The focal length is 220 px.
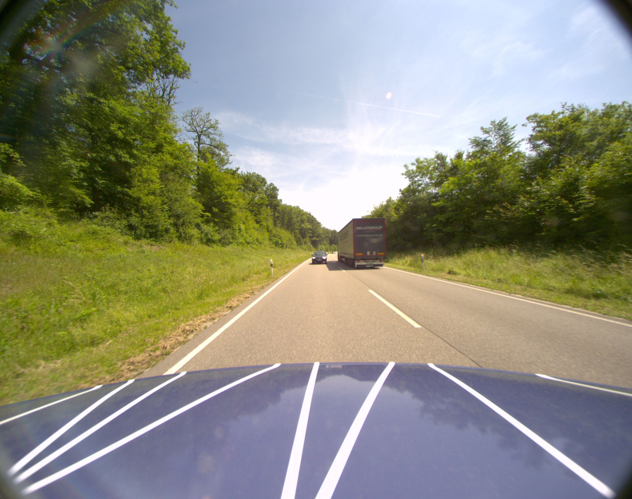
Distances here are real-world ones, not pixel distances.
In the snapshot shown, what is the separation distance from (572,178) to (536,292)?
27.5 feet

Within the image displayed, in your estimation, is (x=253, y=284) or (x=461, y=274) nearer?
(x=253, y=284)

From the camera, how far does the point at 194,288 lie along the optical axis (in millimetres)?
9391

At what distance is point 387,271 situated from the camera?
1620cm

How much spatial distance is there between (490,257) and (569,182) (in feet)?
17.5

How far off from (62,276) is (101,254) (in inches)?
128

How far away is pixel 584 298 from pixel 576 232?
26.2 ft

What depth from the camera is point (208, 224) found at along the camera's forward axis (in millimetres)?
22197

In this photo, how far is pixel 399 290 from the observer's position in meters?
8.88

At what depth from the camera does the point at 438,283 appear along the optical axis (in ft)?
34.4

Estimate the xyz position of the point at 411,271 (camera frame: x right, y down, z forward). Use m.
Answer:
(6.35, 1.34, 14.96)

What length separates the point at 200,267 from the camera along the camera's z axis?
41.8 feet

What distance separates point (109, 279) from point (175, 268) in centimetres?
363

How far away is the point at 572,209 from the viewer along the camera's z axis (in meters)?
11.6

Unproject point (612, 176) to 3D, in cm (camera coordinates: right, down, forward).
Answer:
(1188, -304, 895)

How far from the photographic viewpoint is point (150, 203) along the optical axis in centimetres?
1446

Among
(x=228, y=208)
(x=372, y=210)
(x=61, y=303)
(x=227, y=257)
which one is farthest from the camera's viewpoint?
(x=372, y=210)

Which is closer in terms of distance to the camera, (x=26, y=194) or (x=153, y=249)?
(x=26, y=194)

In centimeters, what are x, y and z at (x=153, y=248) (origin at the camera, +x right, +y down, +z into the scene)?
(-1044, -22, 1419)

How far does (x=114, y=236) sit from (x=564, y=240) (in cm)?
2410

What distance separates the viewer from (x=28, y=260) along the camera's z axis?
7000 millimetres

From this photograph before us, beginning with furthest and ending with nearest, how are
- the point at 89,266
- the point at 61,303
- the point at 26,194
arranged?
the point at 26,194 → the point at 89,266 → the point at 61,303

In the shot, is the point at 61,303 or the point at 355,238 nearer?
the point at 61,303
